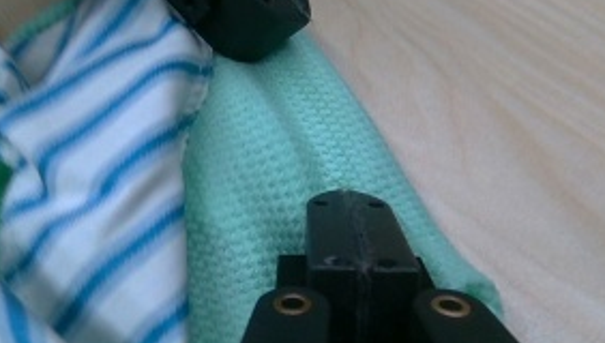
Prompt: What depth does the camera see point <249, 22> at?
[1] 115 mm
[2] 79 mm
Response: 1

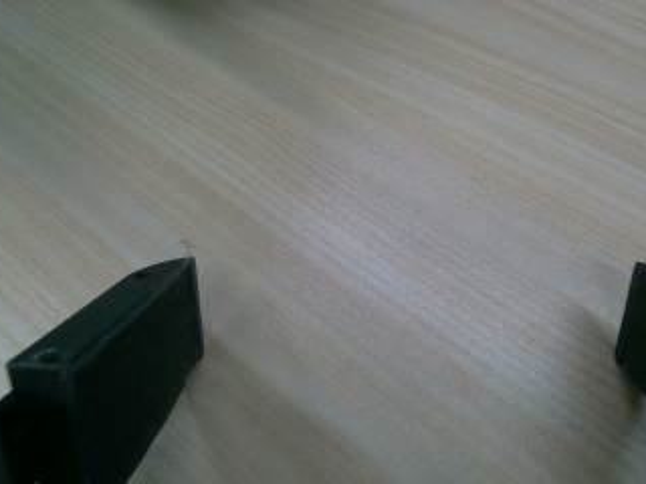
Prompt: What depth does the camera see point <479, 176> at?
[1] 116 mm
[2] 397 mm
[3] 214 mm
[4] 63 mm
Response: 1

